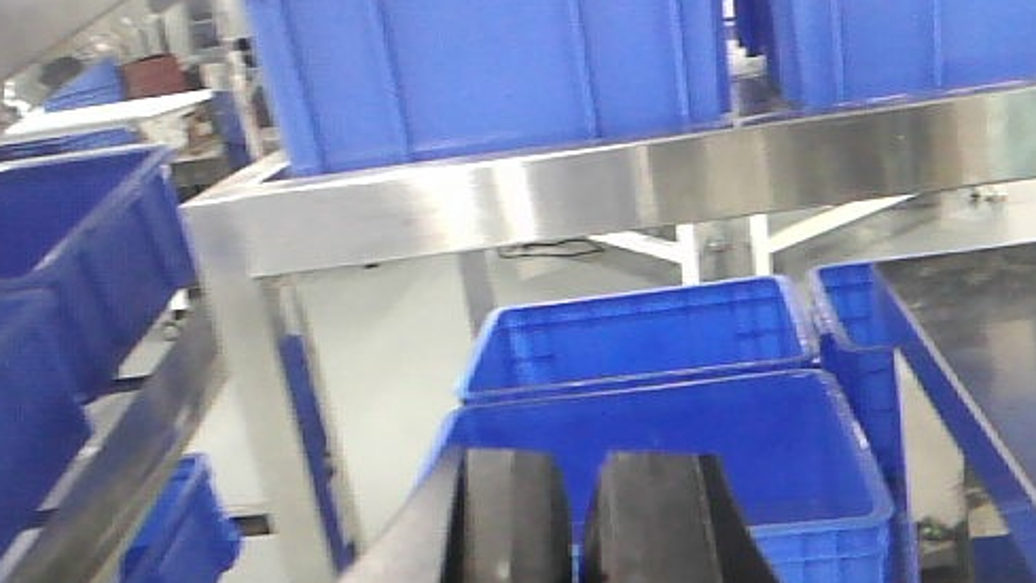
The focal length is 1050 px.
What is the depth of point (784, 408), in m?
1.16
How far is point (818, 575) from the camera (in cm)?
87.2
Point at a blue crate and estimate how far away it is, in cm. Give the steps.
Location: (386, 30)
Edges: (268, 75), (719, 0)
Span in pixels = √((719 - 268)² + (75 - 0)²) = 457 px
Physical span ≈ 31.0 cm
Distance = focal length · physical span / span in pixels = 1050 · 31.0 / 457 = 71.2 cm
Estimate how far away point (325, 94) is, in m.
0.73
